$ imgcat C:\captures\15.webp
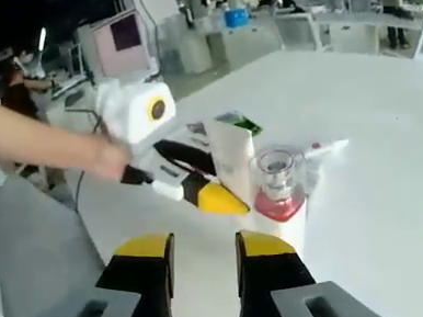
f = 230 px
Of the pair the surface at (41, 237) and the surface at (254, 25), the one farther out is the surface at (254, 25).
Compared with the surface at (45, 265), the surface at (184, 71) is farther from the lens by 399cm.
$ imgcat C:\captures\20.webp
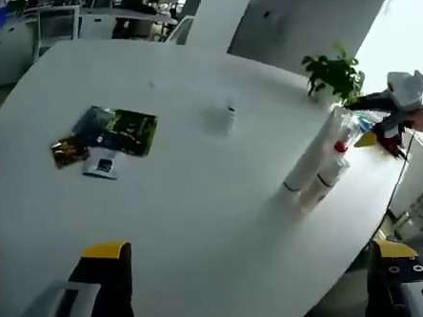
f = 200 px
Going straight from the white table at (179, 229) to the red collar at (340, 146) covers 27cm.
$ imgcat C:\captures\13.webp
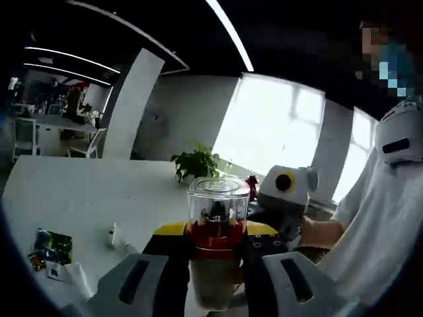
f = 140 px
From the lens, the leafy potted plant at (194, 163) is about 102cm away.
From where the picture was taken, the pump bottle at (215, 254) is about 8cm away.
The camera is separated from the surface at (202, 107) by 282cm.
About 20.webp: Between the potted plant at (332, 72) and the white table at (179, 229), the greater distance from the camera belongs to the potted plant.
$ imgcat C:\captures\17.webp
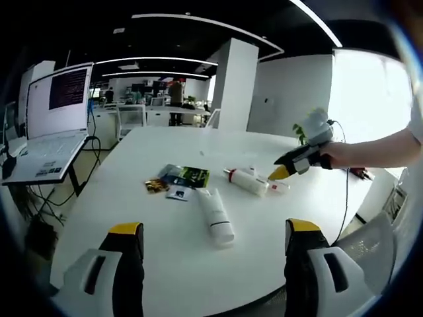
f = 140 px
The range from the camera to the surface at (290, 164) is 28cm.
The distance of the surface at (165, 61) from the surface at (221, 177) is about 639cm.
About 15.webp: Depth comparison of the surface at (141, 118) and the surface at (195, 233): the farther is the surface at (195, 233).
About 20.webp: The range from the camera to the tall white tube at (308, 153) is 27cm.
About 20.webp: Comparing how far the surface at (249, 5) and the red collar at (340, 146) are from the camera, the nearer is the red collar at (340, 146).
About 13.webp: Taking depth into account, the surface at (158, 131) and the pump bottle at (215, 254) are 355cm apart.
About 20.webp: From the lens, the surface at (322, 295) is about 20cm away.
